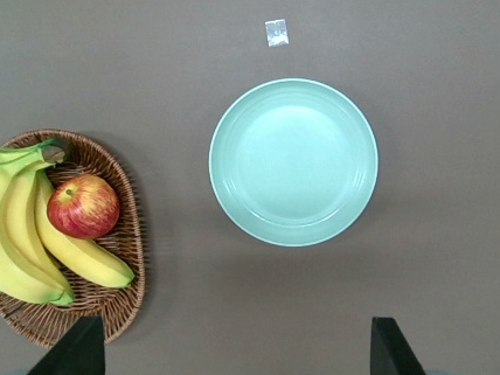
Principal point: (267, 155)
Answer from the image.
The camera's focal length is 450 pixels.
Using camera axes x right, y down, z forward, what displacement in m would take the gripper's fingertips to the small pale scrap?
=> (0.021, -0.215, 0.373)
